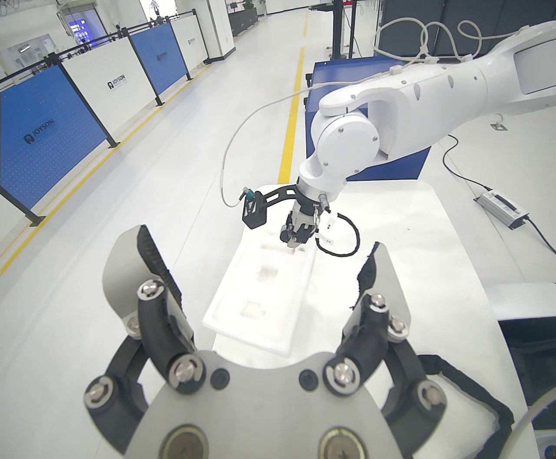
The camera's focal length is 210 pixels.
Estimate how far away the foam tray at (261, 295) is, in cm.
53.3
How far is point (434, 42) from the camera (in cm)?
281.4
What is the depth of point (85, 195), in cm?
217.1
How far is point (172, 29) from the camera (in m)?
3.864
